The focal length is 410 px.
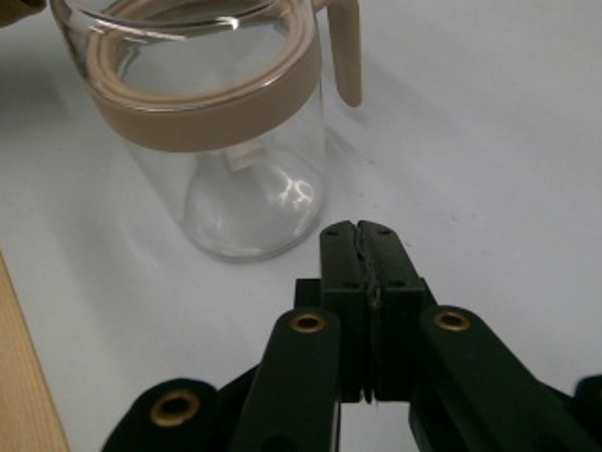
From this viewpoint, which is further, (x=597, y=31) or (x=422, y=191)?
(x=597, y=31)

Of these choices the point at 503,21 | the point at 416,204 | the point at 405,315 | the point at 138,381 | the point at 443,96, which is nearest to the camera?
the point at 405,315

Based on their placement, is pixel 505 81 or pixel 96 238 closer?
pixel 96 238

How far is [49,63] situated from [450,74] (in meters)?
0.273

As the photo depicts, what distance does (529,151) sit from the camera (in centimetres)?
21.3

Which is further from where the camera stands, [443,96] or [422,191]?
[443,96]

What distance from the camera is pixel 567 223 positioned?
188 millimetres

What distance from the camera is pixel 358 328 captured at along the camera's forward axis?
0.250ft

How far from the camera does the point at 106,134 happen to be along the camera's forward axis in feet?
0.815

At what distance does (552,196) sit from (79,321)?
230 mm

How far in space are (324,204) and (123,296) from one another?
0.103m

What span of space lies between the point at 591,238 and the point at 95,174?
25.7cm

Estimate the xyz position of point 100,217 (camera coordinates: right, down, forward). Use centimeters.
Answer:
(-10.3, -0.4, 21.5)

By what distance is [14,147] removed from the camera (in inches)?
9.85

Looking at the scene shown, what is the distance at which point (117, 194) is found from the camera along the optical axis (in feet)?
0.730

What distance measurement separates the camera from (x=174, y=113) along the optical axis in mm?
118

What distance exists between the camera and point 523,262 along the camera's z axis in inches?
7.05

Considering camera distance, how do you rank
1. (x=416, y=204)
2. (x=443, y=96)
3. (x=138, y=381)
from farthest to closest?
(x=443, y=96) > (x=416, y=204) > (x=138, y=381)

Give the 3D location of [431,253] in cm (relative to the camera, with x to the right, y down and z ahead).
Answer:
(6.0, 1.3, 18.6)

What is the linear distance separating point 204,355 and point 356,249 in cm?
10.5

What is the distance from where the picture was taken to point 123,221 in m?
0.212

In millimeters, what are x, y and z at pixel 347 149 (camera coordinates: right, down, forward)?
(26, -42, 224)

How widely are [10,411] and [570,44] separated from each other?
36.4cm
